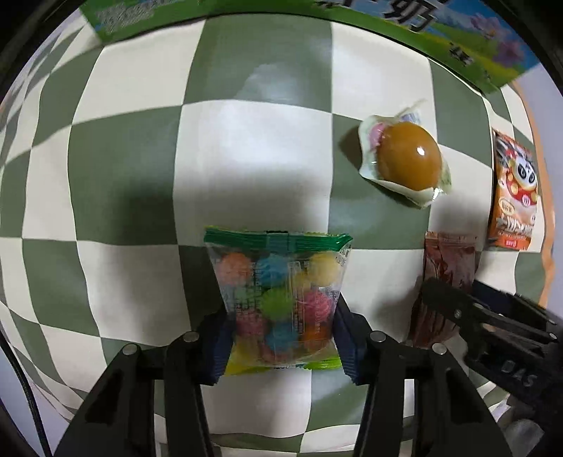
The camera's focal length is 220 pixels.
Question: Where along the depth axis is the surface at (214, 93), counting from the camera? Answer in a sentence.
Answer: The distance between the lens and the surface at (214, 93) is 10.3 cm.

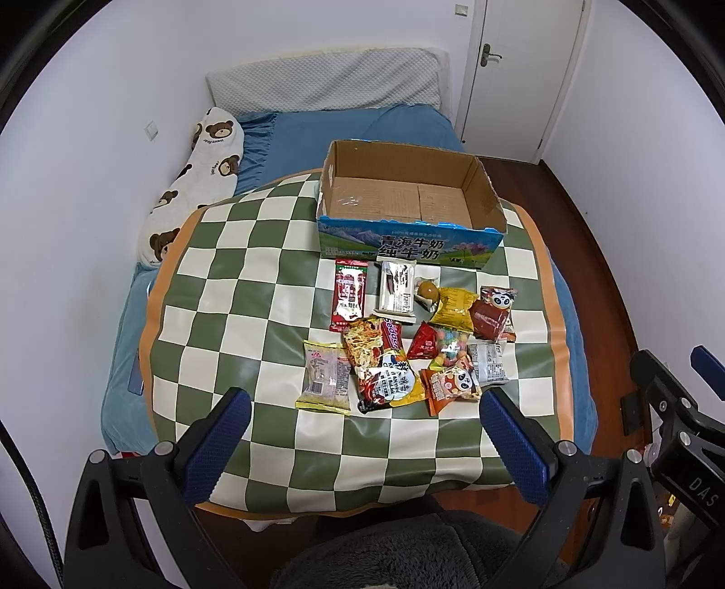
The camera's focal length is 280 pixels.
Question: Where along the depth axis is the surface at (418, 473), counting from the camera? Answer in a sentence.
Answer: The distance between the lens and the surface at (418, 473) is 35.7 cm.

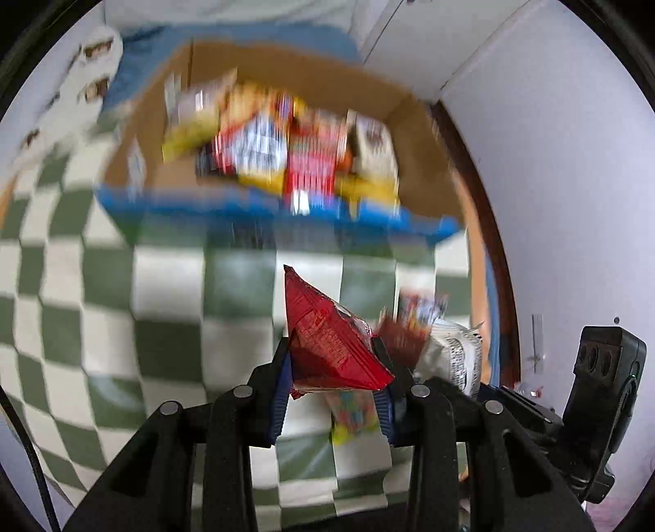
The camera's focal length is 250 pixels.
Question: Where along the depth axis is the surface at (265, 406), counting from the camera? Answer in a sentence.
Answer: The distance between the lens and the surface at (265, 406) is 7.1 cm.

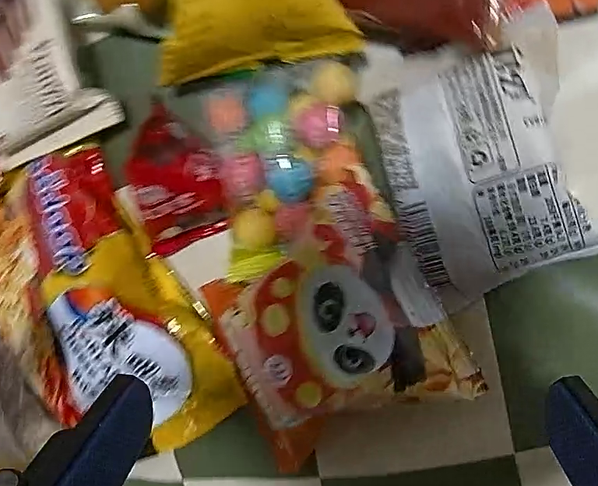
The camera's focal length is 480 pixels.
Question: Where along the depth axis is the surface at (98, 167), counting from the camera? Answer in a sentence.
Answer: The distance between the lens and the surface at (98, 167) is 19.9 cm.

